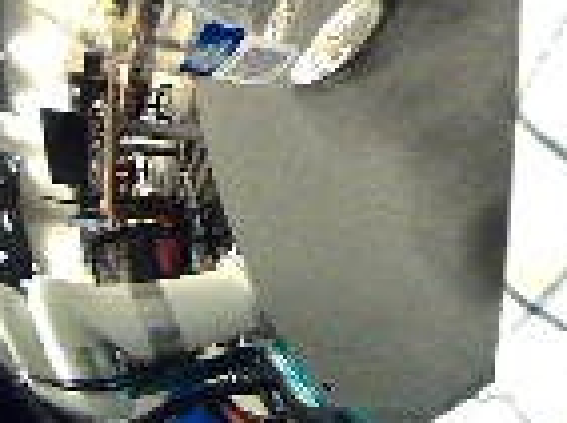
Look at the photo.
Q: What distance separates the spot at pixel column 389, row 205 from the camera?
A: 15.4 cm
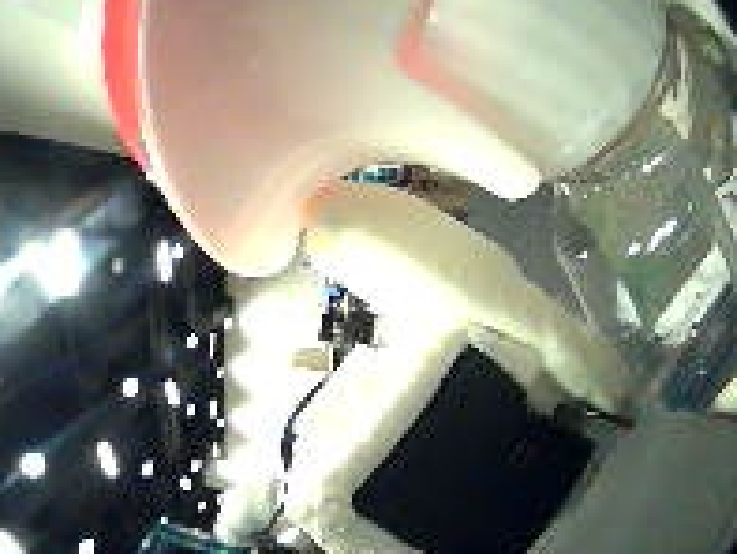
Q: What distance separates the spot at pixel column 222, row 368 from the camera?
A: 560.5 cm
